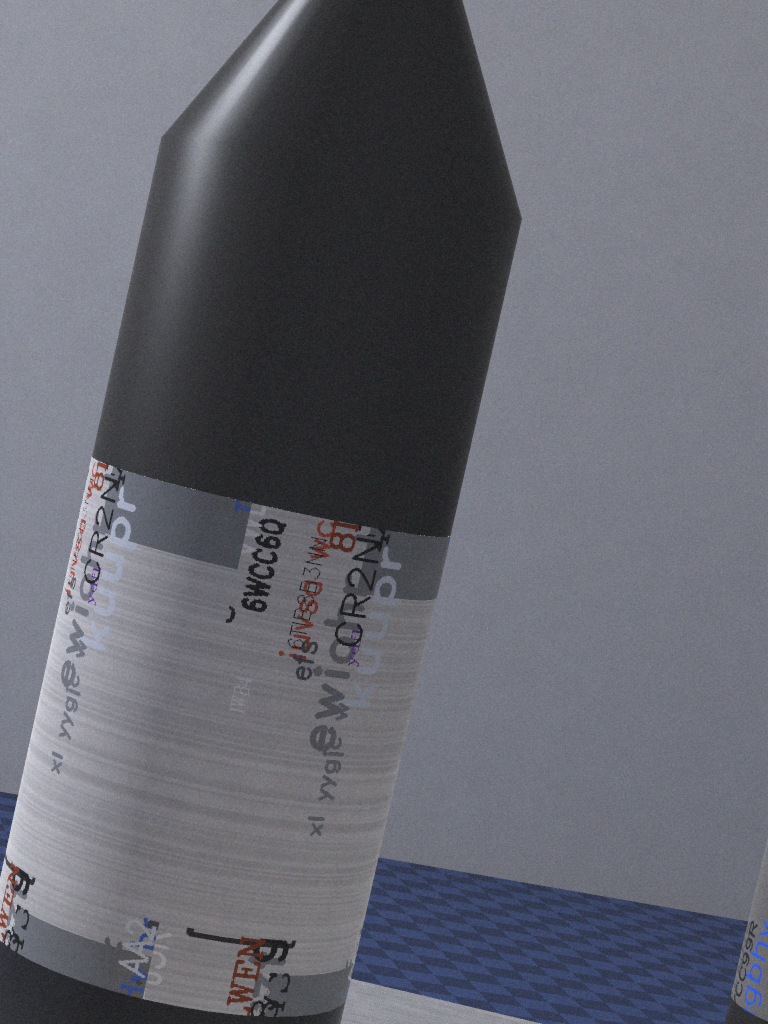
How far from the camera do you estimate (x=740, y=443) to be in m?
3.238

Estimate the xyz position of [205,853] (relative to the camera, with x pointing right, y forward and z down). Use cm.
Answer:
(-4.0, 58.5, 7.7)

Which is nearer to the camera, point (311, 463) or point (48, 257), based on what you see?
point (311, 463)

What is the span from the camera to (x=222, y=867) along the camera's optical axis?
1.923 ft

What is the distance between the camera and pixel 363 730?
59.9 centimetres

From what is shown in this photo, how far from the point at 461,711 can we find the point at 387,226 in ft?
8.637

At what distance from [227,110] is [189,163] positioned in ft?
0.049

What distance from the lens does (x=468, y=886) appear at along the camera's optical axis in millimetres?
3130

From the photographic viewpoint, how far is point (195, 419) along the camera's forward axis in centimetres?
58.4

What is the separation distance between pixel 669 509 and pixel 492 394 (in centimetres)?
27.2

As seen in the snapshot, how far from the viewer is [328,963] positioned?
607 mm

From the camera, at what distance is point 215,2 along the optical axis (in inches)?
119.22

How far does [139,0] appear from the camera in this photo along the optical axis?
3008 mm

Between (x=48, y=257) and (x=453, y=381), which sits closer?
(x=453, y=381)

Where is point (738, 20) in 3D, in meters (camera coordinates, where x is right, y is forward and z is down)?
(0.434, 3.178, -0.602)

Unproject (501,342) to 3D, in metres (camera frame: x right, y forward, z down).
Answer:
(0.143, 3.153, -0.206)

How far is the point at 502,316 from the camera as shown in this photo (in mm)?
3149

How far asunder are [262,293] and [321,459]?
3.9cm

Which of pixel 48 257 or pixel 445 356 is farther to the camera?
pixel 48 257

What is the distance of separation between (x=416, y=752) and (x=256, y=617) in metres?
2.617

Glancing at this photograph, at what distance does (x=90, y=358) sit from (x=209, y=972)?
248.6 cm
